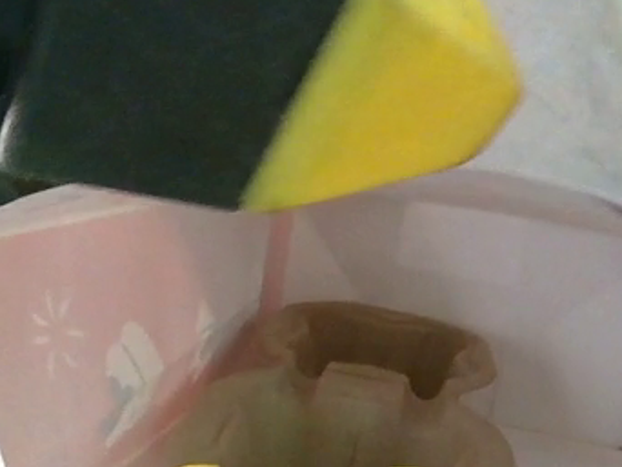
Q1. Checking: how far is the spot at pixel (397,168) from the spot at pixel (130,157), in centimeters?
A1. 4

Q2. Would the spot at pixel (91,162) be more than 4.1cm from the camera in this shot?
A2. yes

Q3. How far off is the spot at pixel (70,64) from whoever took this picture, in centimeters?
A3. 8

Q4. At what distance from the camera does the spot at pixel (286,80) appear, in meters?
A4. 0.08

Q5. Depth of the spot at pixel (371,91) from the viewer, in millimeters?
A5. 83

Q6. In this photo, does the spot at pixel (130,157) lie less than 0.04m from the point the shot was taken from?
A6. no

